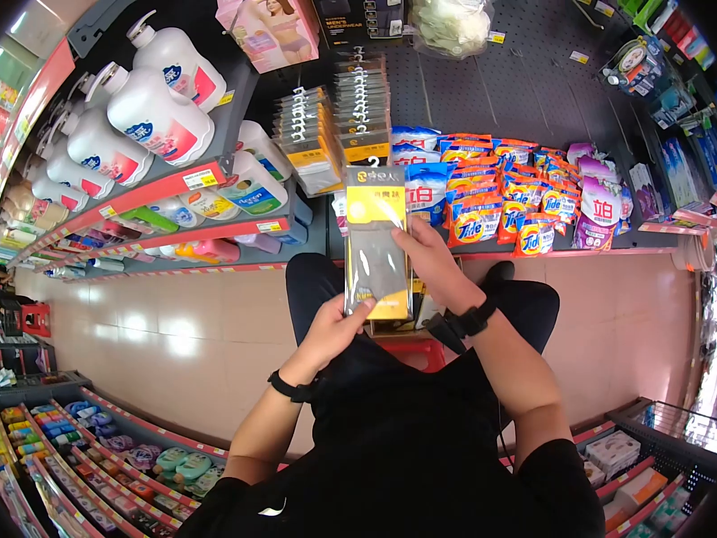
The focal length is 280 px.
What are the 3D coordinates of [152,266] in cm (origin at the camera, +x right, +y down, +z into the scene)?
(-113.6, -1.3, 121.6)

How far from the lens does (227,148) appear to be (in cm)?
35.5

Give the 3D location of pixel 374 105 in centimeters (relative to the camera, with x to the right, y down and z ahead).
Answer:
(3.3, -31.1, 45.8)

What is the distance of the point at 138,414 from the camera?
1025mm

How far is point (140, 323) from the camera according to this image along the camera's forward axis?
4.478ft

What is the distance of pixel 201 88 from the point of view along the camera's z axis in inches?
12.17

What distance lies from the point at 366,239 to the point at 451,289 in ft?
0.488

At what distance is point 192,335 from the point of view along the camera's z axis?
1.410m

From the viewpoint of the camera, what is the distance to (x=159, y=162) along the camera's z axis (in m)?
0.358

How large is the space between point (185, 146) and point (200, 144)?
24 mm

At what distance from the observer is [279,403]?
1.170 feet

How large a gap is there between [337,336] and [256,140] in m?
0.390

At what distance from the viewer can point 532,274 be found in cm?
109.6

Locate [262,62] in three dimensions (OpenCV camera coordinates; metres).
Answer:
(-0.168, -0.370, 0.369)

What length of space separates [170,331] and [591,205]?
7.209 ft

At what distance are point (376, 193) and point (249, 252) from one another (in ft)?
2.448

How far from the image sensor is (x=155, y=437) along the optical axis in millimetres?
1052
